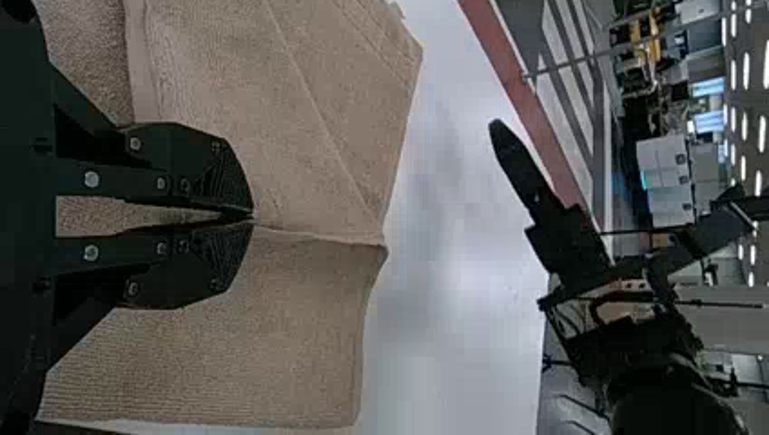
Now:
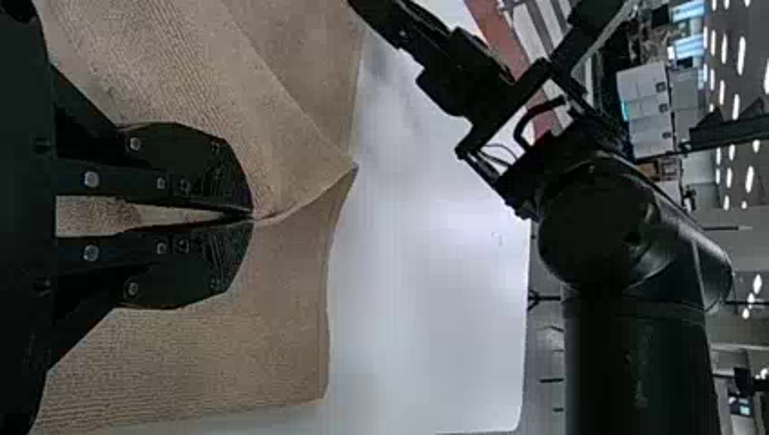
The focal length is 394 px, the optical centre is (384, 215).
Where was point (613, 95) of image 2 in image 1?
[633, 164]
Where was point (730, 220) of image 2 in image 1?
[753, 298]
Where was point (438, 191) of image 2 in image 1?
[464, 243]
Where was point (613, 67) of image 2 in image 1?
[633, 137]
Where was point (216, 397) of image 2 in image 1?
[267, 410]
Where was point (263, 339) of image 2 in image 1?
[309, 363]
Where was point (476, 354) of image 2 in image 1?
[491, 406]
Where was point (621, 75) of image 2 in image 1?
[640, 145]
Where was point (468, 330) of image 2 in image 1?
[485, 381]
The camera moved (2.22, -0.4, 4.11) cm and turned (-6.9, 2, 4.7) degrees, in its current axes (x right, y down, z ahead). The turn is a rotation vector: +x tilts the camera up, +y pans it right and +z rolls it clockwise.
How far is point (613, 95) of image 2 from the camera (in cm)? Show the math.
In image 1: (633, 164)
Lens distortion: small
With the camera's turn undone = (633, 164) rotated by (6.9, -2, -4.7) degrees = (613, 96)
Shift in y = 96 - 95 = 1 px, too small to triangulate
Depth ~ 746.8 cm
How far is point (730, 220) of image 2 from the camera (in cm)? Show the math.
In image 1: (753, 298)
Lens distortion: small
With the camera's turn undone = (753, 298) rotated by (6.9, -2, -4.7) degrees = (727, 219)
Shift in x = 727 - 730 = -3 px, too small to triangulate
Depth ~ 514.5 cm
